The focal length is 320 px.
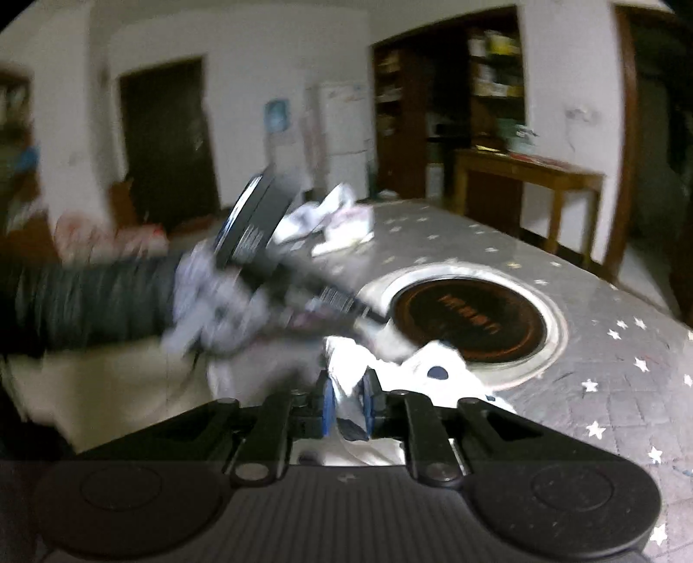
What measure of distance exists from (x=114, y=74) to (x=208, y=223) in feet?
7.556

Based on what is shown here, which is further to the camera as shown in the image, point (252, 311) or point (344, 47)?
point (344, 47)

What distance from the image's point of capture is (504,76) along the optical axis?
205.5 cm

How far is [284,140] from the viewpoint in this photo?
133.48 inches

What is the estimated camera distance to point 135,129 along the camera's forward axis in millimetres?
2642

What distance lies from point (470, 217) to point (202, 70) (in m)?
3.337

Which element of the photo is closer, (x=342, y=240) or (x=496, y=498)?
(x=496, y=498)

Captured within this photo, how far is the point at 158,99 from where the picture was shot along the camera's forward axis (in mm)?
2608

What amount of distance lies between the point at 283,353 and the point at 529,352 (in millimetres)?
314

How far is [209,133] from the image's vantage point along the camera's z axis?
3.039 metres

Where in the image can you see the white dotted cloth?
(351, 368)

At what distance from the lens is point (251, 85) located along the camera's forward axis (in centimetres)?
295.7

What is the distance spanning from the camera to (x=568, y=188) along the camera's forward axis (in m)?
1.293

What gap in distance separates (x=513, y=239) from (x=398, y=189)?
3401 mm

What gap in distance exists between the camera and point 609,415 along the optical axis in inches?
9.79

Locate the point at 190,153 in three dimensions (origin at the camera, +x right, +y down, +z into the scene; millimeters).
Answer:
(-1760, -1658, 3059)

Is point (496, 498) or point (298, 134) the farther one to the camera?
point (298, 134)

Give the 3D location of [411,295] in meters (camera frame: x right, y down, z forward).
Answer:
(0.102, -0.009, 0.505)
